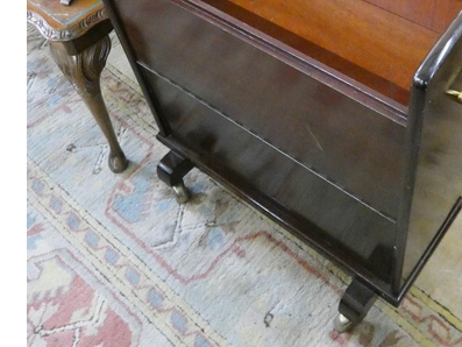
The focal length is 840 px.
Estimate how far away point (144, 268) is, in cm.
165.5
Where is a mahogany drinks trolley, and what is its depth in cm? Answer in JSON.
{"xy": [317, 21], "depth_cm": 141.5}
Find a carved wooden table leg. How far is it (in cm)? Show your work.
Location: (91, 87)
Edge pixels: (65, 42), (122, 170)
Apparent size = sqrt((122 - 65)^2 + (170 - 42)^2) = 140 px
True size: about 26.5 cm
Depth = focal length * true size / apparent size = 840 * 26.5 / 140 = 159.0 cm
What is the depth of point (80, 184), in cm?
180.3
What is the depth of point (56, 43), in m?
1.545
